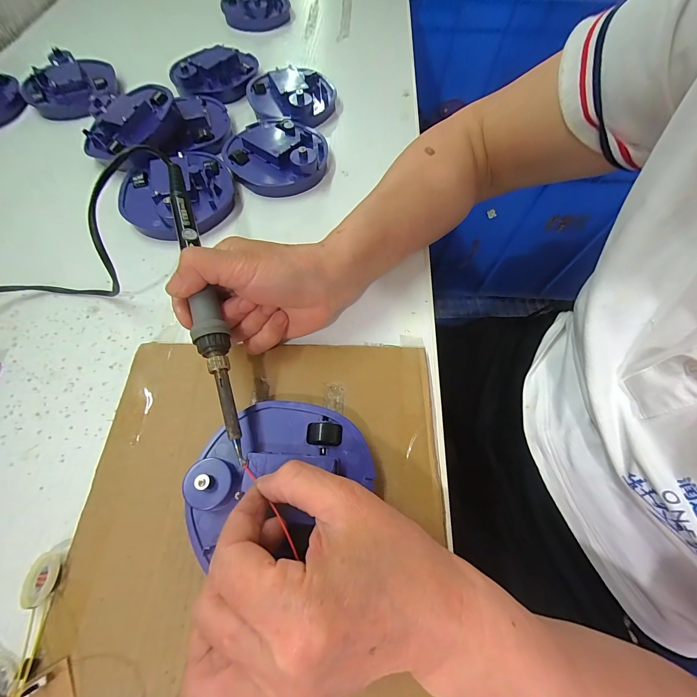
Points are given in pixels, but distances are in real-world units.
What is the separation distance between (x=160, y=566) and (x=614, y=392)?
314mm

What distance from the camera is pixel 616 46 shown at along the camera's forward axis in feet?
0.612

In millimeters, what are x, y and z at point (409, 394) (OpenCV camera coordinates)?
(45, 34, 230)

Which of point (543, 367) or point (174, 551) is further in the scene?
point (543, 367)

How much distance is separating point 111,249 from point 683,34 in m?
0.419

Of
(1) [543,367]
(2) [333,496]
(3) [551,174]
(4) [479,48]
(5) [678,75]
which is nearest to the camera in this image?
(2) [333,496]

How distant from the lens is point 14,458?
0.705ft

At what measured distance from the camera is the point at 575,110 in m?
0.210

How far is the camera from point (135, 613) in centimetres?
17.5

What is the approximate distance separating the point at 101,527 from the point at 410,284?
0.283 metres

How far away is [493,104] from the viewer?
0.859ft

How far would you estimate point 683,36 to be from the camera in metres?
0.163

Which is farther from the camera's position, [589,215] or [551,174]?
[589,215]

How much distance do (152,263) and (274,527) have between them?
0.846 feet

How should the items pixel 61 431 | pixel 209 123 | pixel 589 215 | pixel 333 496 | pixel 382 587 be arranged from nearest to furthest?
pixel 382 587
pixel 333 496
pixel 61 431
pixel 209 123
pixel 589 215

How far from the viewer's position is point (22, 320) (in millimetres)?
261

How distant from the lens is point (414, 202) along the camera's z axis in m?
0.250

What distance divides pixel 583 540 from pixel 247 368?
1.030 feet

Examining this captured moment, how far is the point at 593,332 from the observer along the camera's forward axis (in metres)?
0.217

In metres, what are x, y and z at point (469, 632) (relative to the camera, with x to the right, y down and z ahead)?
(0.052, 0.121, 0.133)

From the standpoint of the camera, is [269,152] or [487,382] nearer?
[269,152]

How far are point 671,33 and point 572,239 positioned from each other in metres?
0.458

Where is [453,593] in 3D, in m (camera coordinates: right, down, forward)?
(0.046, 0.107, 0.136)
